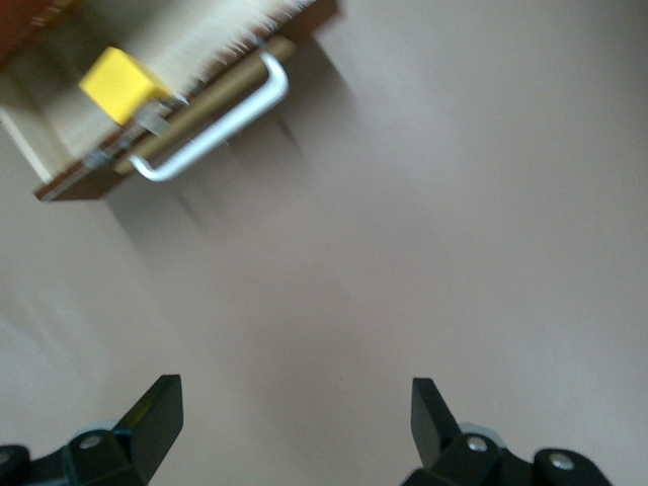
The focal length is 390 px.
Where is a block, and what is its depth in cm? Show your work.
Pixel: (122, 84)
Endpoints: (101, 109), (143, 67)
Span in pixels = sqrt((143 - 101)^2 + (109 - 67)^2) = 59 px
Actual span ≈ 5.4 cm
Depth = focal length * actual span / span in pixels = 390 * 5.4 / 59 = 35.7 cm
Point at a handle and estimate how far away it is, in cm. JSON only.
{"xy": [218, 127], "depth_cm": 35.5}
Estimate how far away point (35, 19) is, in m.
0.348
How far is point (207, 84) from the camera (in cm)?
33.2
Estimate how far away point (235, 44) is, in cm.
31.3
